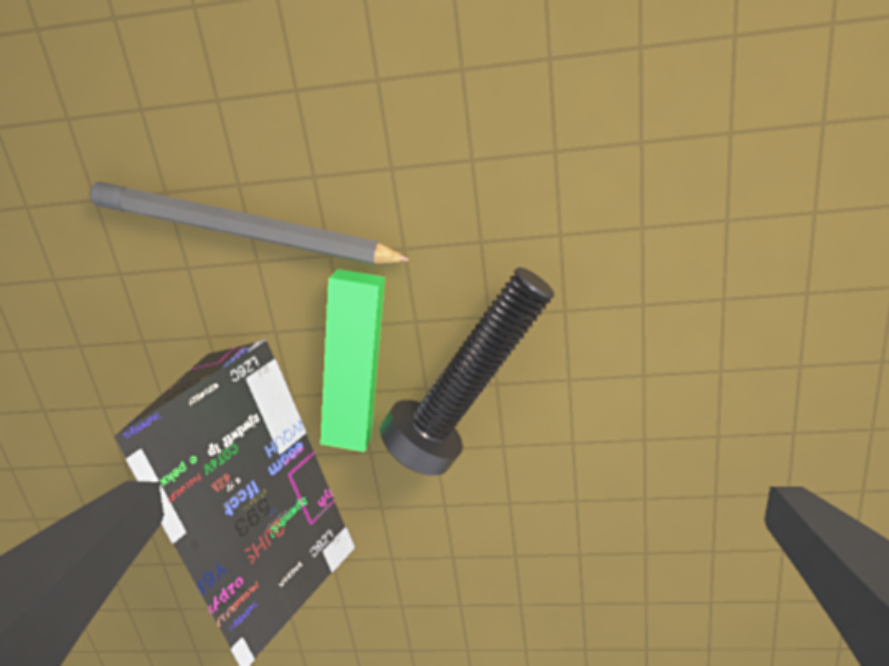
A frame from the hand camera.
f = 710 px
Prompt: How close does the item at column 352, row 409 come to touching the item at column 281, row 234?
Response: 0.5 cm

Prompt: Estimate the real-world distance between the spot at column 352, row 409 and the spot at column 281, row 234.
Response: 6.7 cm

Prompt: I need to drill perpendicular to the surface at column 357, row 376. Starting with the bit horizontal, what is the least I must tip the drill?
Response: 90°

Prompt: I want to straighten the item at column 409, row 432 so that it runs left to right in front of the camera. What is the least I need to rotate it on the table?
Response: 58°

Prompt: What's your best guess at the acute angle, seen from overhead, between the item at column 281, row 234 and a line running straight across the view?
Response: 10°

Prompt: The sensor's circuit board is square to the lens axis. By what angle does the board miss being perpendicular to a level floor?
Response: 67°

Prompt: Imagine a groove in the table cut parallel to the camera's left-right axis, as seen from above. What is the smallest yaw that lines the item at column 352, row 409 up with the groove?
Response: 83°

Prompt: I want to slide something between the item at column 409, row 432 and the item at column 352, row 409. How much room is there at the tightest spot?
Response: 0.6 cm

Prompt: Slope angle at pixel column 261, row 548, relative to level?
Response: 68°

